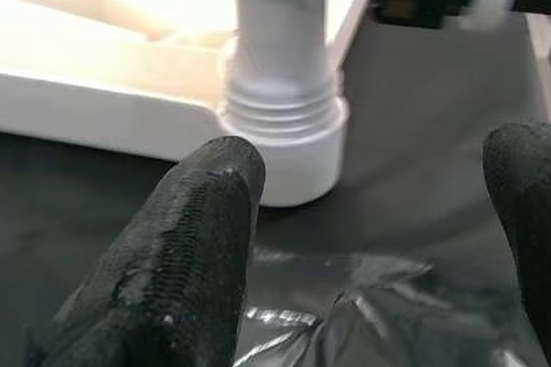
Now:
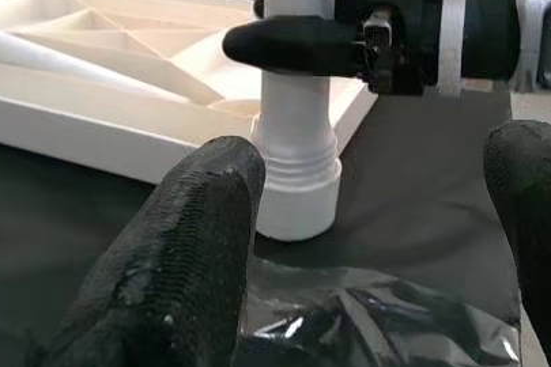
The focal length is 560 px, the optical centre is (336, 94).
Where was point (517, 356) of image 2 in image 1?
out of view
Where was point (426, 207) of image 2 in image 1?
[443, 156]
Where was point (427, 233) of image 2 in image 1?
[448, 188]
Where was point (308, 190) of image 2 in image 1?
[303, 143]
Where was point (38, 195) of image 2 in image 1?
out of view
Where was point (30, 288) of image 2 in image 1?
out of view
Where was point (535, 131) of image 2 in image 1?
on the gripper
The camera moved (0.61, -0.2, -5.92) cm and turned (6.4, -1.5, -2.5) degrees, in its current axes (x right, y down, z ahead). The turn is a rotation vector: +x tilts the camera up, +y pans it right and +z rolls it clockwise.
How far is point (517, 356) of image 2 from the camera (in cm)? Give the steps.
Same point in image 1: out of view, so can't triangulate
Estimated depth: about 24.6 cm
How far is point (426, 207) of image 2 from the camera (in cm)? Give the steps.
Same point in image 1: (443, 156)
Lens distortion: small
Corrected for the turn = (443, 156) rotated by (-6.4, 1.5, 2.5) degrees = (456, 226)
Parallax in x = 456 - 426 = 30 px
Pixels from centre = 456 - 336 = 120 px
Depth = (focal length * move right - pixels from centre * move ahead) / parallax = (560 * 0.61 - 120 * (-5.92)) / 30 = (341.6 - (-710.4)) / 30 = 1052 / 30 = 35.1 cm
